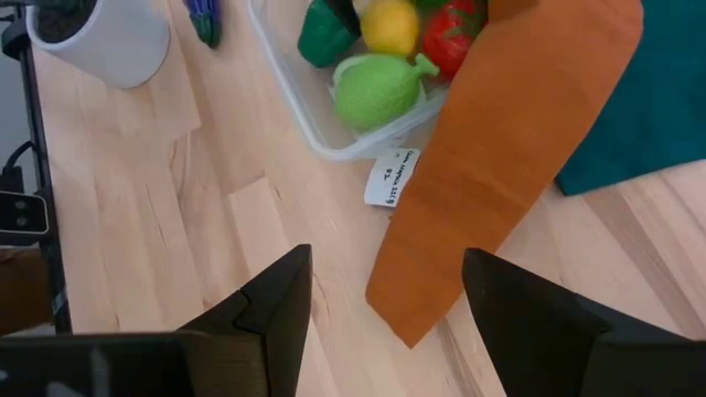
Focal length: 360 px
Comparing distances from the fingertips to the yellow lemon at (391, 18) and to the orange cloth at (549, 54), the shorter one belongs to the orange cloth.
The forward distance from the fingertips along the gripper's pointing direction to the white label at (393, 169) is 6.5 inches.
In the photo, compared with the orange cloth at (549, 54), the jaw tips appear lower.
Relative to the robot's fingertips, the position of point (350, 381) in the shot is lower.
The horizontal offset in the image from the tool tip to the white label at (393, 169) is 0.9 inches to the right.
